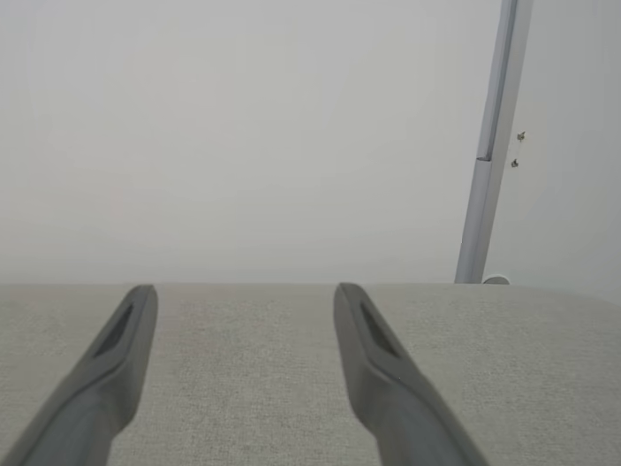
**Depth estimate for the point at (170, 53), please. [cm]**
Approx. 52.3 centimeters

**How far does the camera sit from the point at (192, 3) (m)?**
Approx. 0.506 meters

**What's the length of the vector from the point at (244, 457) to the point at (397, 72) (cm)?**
Approx. 47.6 centimeters

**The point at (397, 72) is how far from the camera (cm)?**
Approx. 56.9 centimeters

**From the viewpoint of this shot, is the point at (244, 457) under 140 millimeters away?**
Nope

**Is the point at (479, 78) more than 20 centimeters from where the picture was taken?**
Yep

